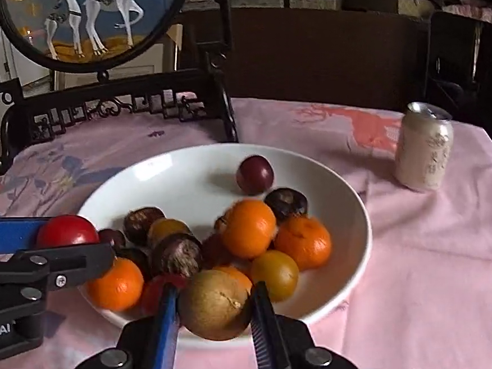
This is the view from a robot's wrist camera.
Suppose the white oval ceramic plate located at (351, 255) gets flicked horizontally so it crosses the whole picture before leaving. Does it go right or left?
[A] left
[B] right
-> [A]
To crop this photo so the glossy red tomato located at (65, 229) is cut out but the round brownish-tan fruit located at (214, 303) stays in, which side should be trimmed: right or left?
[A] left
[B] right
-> [A]
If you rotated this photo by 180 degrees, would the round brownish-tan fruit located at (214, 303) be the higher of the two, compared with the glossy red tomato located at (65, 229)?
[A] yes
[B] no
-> [A]
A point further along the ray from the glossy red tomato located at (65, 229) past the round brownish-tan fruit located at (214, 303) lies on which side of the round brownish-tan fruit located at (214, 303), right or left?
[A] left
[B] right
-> [B]
